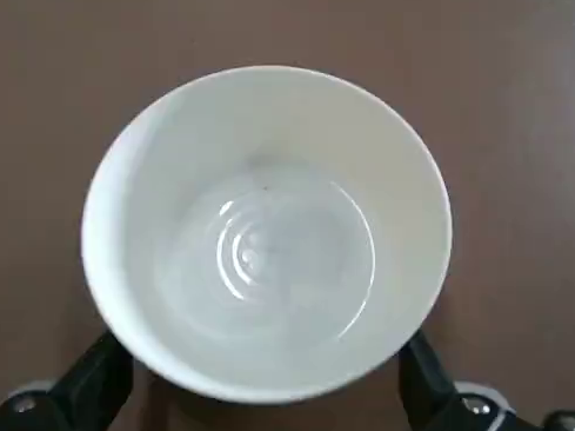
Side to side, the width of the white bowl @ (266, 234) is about 0.114 meters.
